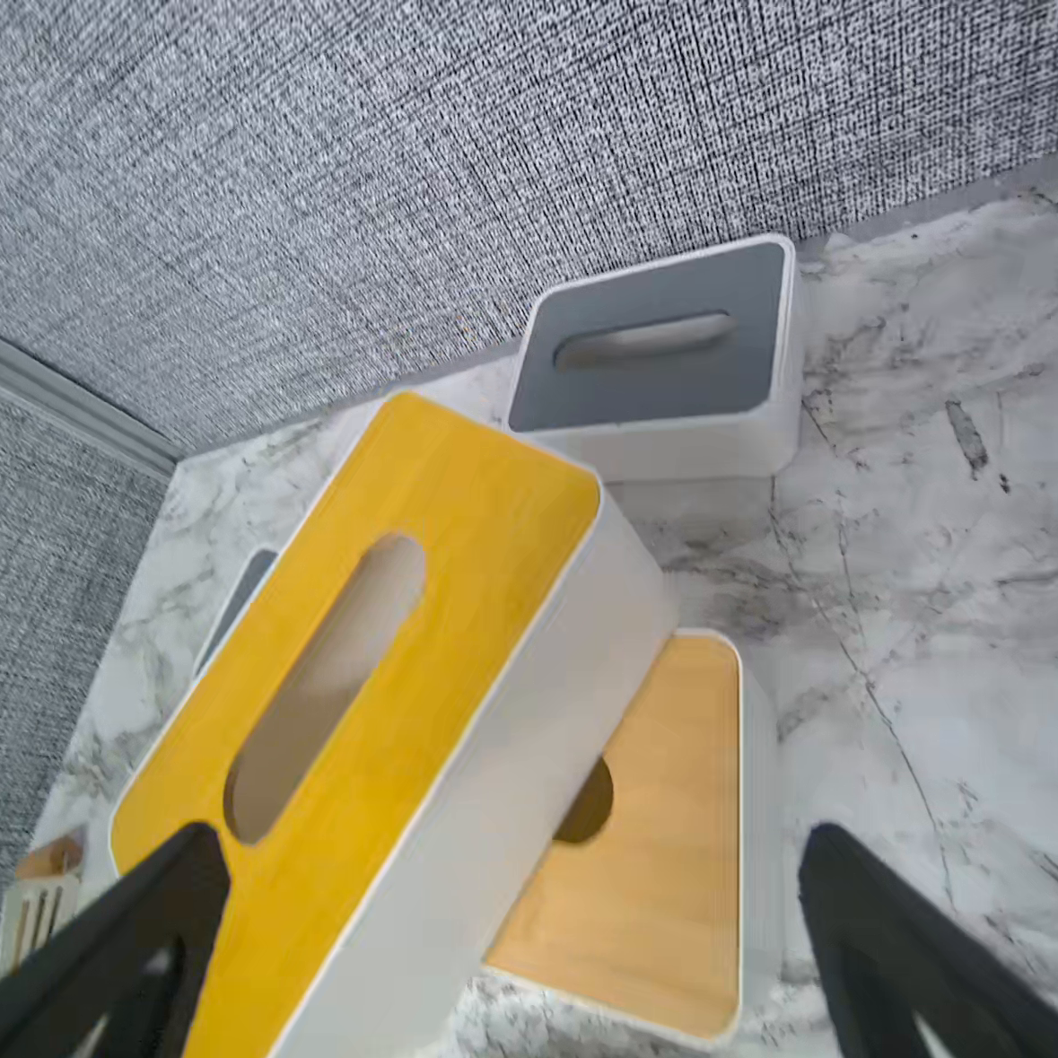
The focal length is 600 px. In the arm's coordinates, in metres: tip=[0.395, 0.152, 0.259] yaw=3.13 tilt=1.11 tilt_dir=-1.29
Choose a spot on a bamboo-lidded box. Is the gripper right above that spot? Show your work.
Bamboo-lidded box: pixel (654, 841)
Going straight down, the gripper lands at: (737, 905)
Offset right in the picture ≈ -0.026 m
Offset up in the picture ≈ 0.020 m
Picture right, in the arm's axes = (cos(yaw), sin(yaw)) = (cos(3.13), sin(3.13)) = (-1.000, 0.012)
Picture up, in the arm's axes = (-sin(yaw), cos(yaw)) = (-0.012, -1.000)
Move = offset right * picture right + offset up * picture up = -0.026 * (-1.000, 0.012) + 0.020 * (-0.012, -1.000) = (0.026, -0.020) m
New position = tip + move = (0.395, 0.152) + (0.026, -0.020) = (0.421, 0.132) m
Length of the move = sqrt(0.026^2 + (-0.020)^2) = 0.033 m
Lined up (within 0.02 m)? 0.033 >= 0.02, so no
